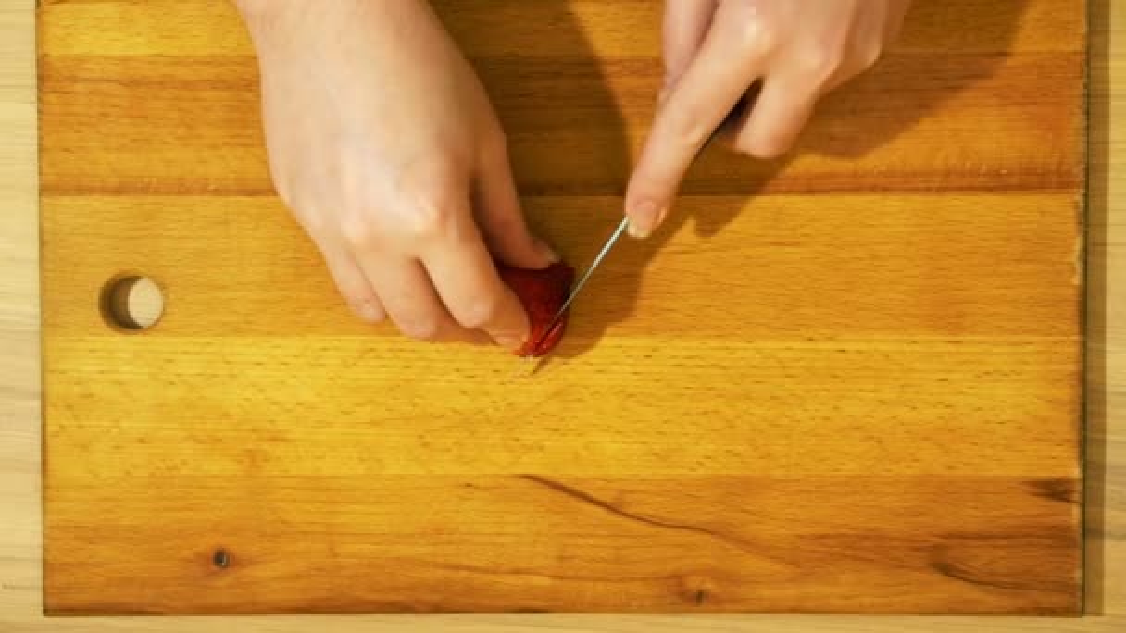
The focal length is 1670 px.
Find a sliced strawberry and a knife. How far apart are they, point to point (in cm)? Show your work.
Sliced strawberry: at (541, 302), depth ≈ 57.7 cm
Knife: at (625, 226), depth ≈ 59.1 cm
Offset in the image plane ≈ 4.0 cm
Depth offset = 59.1 - 57.7 = 1.4 cm
Total distance = √(offset in the image plane² + depth offset²) = √(4.0² + 1.4²) = 4.2 cm
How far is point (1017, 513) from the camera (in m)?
0.593
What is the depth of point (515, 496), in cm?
59.7
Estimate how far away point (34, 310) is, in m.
0.629
